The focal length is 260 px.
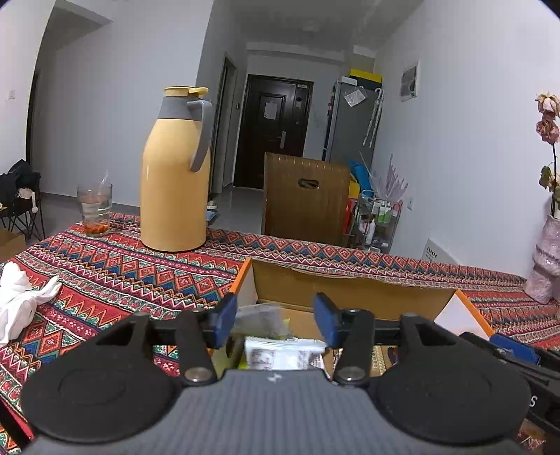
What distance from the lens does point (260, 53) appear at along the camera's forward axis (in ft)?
12.487

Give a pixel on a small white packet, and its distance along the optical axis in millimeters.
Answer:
[280, 354], 173 millimeters

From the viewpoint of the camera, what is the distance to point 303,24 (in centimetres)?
270.8

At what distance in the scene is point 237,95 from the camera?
3.788 m

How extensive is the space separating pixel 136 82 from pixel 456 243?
3.128 metres

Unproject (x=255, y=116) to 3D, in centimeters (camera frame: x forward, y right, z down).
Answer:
(431.6, -36.8, -208.3)

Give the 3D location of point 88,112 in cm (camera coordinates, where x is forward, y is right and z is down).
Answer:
(225.8, -223.0, -144.2)

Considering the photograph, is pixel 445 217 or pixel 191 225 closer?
pixel 191 225

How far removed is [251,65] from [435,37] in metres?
3.484

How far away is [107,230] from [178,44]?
2548 mm

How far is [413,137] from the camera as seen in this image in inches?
67.78

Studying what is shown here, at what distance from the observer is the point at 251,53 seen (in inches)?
150.11

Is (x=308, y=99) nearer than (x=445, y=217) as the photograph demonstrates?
No

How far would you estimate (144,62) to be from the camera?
208.3 cm

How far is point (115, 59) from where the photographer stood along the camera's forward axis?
2047 millimetres

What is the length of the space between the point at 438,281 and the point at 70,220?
307.8 cm

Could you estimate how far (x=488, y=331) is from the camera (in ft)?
0.754

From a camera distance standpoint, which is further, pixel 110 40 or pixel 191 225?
pixel 110 40
